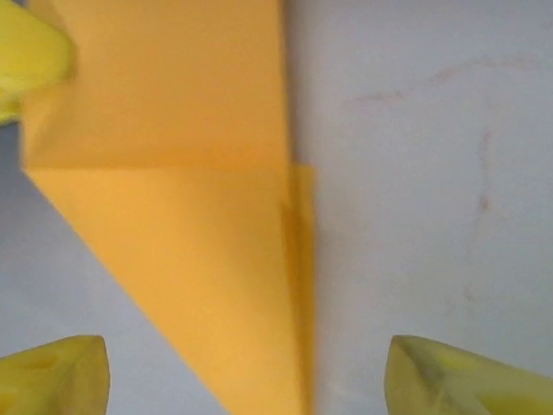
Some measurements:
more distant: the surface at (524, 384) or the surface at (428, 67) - the surface at (428, 67)
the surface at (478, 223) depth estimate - 13cm
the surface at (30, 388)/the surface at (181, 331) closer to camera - the surface at (30, 388)
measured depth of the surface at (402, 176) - 14cm
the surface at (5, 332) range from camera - 25cm
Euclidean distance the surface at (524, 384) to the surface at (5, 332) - 24cm
